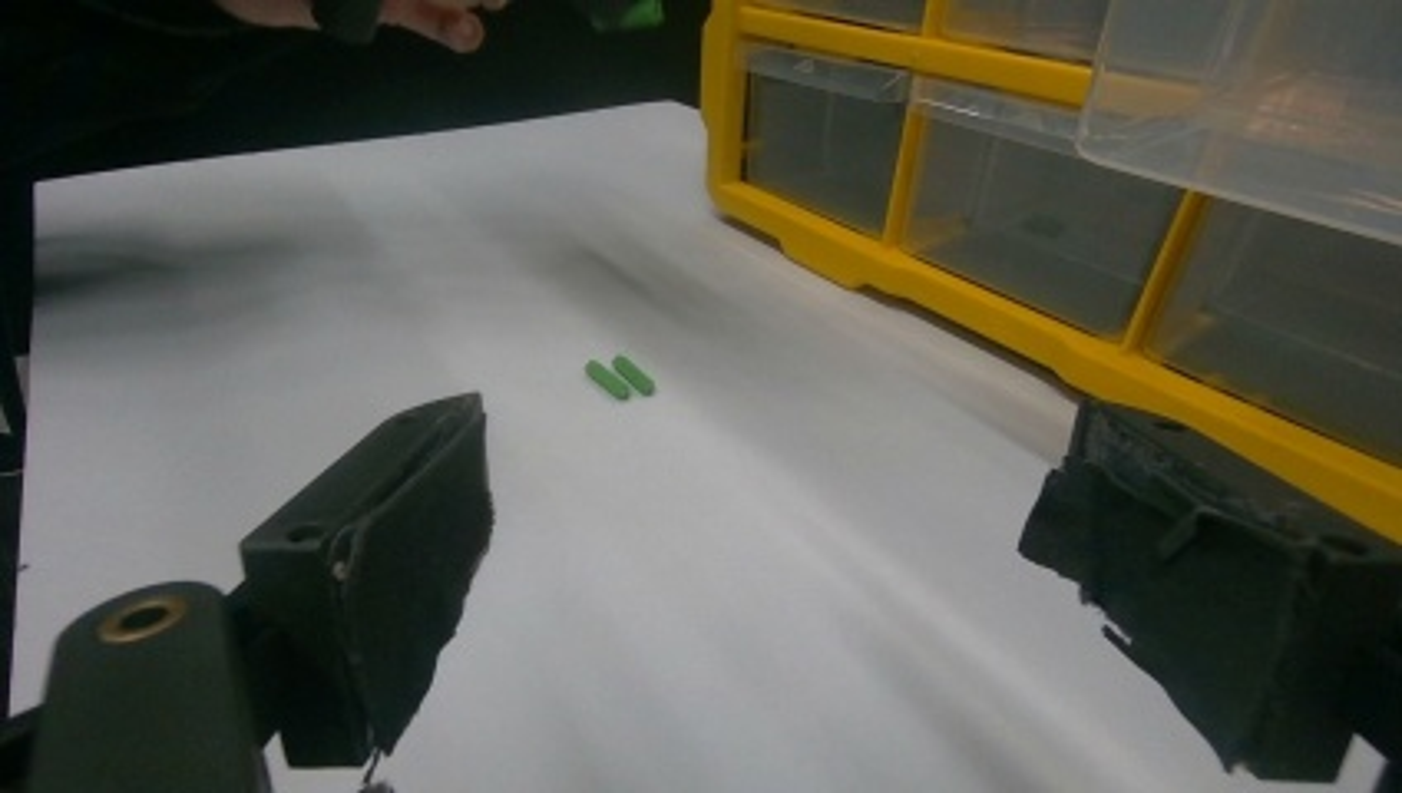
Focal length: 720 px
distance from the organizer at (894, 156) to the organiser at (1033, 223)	0.07 m
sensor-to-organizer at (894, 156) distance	0.34 m
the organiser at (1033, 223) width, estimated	0.11 m
